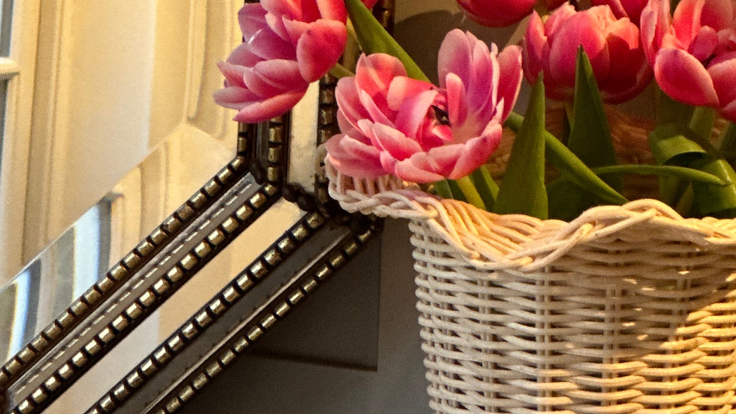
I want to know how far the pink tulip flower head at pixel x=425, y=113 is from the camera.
1.26 m

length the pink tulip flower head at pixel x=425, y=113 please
0.09 m

